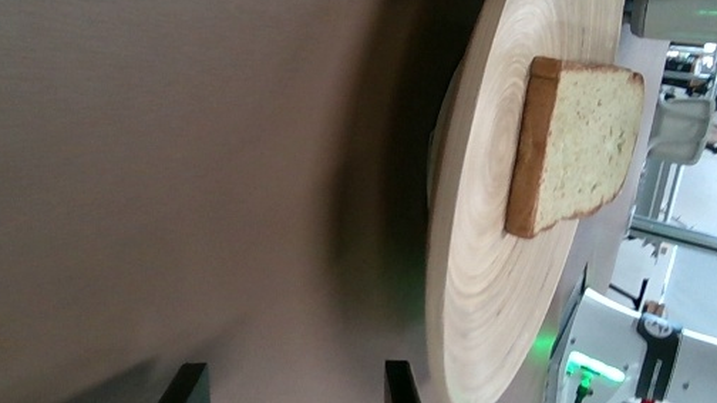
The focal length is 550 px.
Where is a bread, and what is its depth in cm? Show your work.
Pixel: (582, 107)
Endpoints: (564, 218), (590, 65)
Size in pixels = √((590 − 564)² + (218 − 65)²) = 155 px
Real size ≈ 9.4 cm
Distance from the camera = focal length × real size / size in pixels = 550 × 9.4 / 155 = 33.4 cm
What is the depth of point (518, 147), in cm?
30.8
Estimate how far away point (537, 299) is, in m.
0.398
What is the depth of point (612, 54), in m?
0.415
